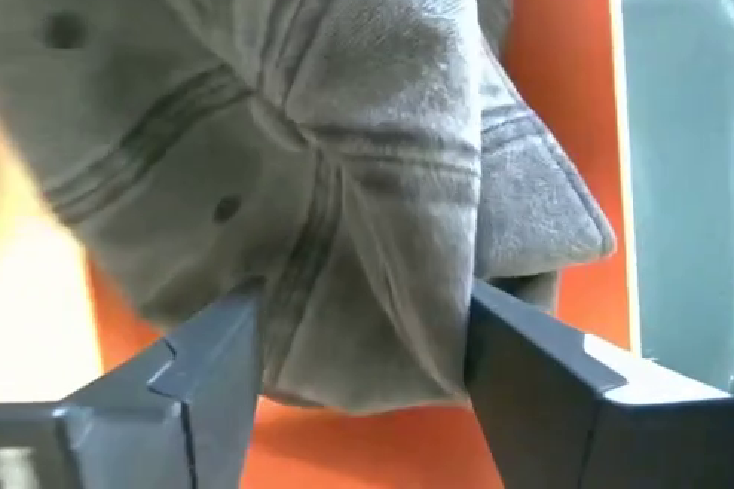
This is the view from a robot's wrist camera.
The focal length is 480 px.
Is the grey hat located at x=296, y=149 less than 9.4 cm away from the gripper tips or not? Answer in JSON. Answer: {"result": true}
